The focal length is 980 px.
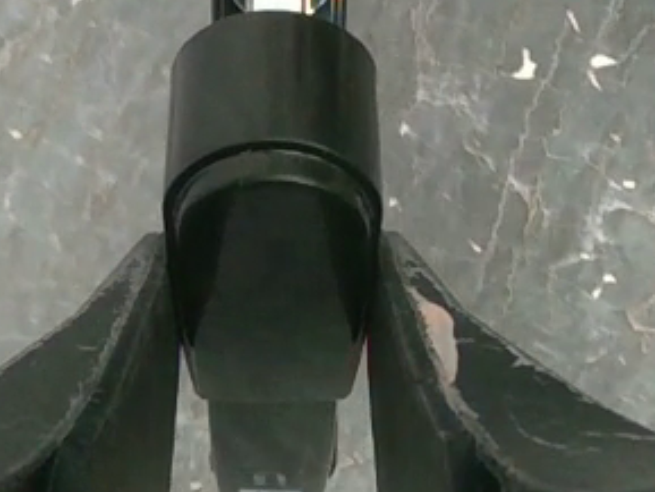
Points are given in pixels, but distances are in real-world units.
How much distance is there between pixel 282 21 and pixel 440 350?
5.1 cm

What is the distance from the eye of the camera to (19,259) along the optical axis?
0.377 m

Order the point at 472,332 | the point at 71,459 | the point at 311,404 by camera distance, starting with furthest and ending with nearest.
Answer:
the point at 311,404 → the point at 472,332 → the point at 71,459

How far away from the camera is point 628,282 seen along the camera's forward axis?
0.320 meters

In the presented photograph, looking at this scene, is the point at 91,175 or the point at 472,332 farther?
the point at 91,175

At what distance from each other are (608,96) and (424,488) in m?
0.272

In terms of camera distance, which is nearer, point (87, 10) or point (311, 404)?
point (311, 404)

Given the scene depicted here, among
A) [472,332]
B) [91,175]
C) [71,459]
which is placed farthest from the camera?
[91,175]

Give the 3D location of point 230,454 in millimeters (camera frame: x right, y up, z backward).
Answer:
(-14, -29, -141)

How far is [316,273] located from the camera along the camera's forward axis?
0.398 feet

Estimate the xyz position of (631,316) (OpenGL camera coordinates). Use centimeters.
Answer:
(9.6, -2.1, -31.9)

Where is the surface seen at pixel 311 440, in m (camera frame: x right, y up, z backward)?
(-0.002, -0.027, -0.141)

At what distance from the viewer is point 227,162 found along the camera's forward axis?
0.381 ft

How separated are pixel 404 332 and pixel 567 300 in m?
0.230

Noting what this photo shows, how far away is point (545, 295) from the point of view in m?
0.326

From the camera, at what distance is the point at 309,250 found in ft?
0.391

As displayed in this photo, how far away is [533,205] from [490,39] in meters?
0.060

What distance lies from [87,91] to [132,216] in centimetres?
5.4

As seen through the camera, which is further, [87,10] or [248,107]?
[87,10]

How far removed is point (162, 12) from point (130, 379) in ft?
0.993

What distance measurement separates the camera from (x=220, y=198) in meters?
0.115

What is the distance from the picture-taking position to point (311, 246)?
11.9 centimetres

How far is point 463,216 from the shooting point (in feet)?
1.102
